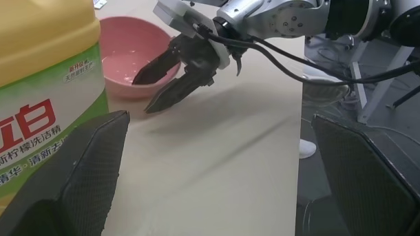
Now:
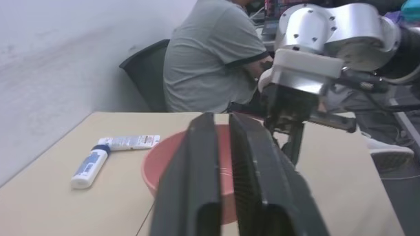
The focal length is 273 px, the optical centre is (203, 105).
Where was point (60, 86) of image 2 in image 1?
out of view
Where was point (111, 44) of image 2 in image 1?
out of view
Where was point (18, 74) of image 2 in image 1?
out of view
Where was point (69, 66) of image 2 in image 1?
out of view
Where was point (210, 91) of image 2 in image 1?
out of view
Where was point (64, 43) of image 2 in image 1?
out of view
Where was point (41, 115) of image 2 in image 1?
out of view
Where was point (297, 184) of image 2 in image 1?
on the gripper
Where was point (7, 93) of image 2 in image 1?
out of view
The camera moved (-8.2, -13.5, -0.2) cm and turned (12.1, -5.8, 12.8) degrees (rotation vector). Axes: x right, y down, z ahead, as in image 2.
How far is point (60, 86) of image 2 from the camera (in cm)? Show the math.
In image 1: out of view, so can't triangulate
Estimated depth ≈ 77.8 cm
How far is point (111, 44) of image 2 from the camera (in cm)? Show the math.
In image 1: out of view, so can't triangulate
Estimated depth ≈ 96.7 cm
